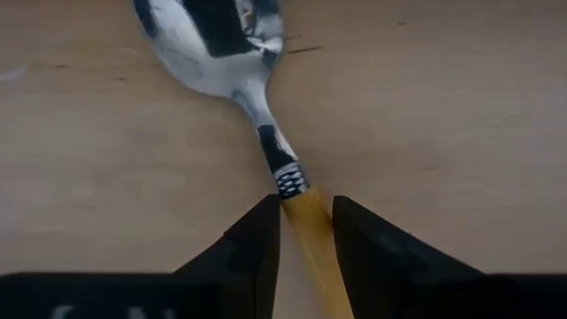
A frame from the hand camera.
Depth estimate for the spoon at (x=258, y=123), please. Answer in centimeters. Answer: around 11.1 centimeters
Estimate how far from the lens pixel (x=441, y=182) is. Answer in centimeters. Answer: around 12.6 centimeters
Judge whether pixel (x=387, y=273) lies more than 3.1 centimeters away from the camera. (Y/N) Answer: Y
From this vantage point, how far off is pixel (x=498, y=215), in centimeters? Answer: around 12.9 centimeters
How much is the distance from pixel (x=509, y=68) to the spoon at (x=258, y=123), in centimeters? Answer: around 9.4 centimeters
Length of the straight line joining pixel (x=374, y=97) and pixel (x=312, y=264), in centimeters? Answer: around 6.5 centimeters
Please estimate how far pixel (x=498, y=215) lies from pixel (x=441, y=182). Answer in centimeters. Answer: around 2.8 centimeters
